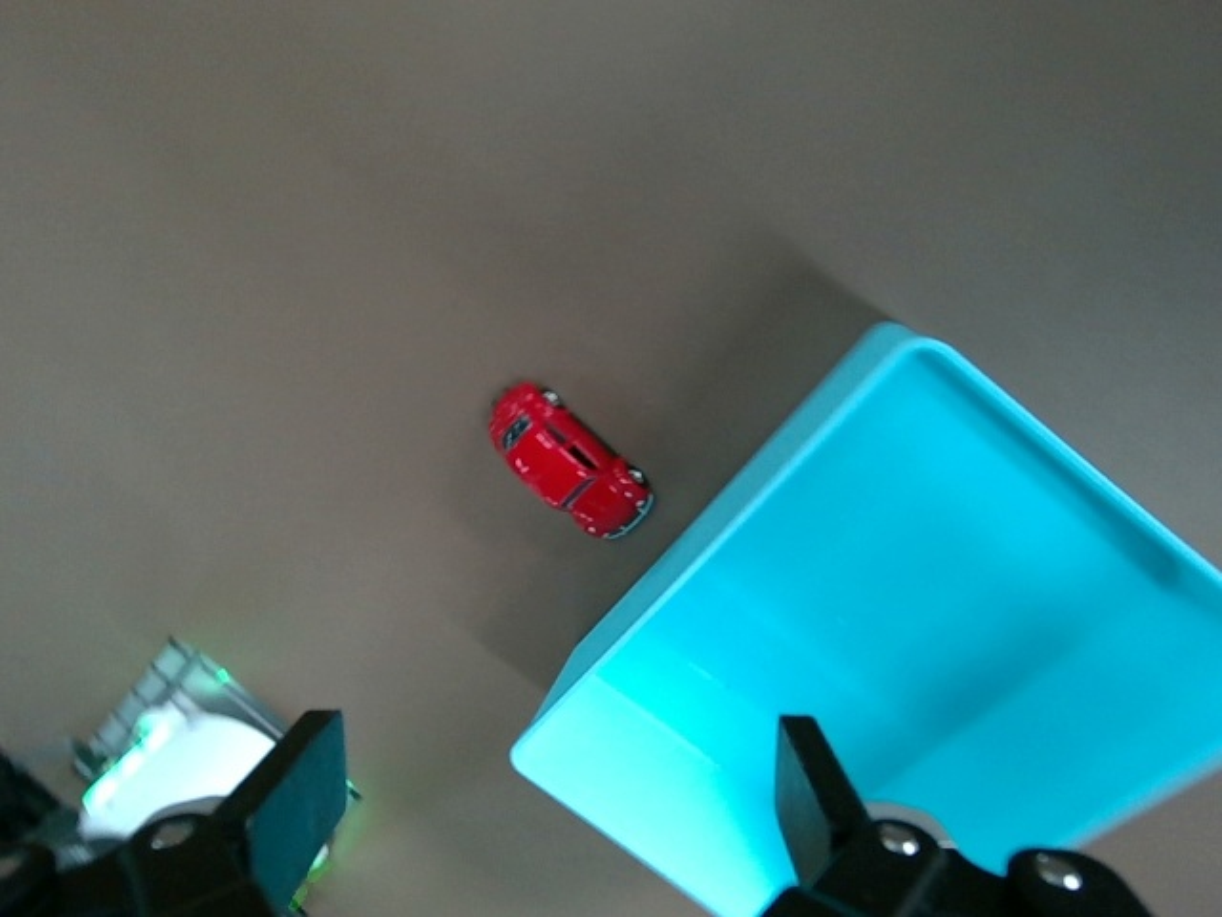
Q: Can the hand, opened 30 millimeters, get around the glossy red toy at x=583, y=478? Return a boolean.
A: false
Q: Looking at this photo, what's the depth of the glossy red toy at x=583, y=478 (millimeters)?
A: 394 millimeters
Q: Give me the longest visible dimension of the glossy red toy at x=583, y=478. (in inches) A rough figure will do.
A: 4 inches
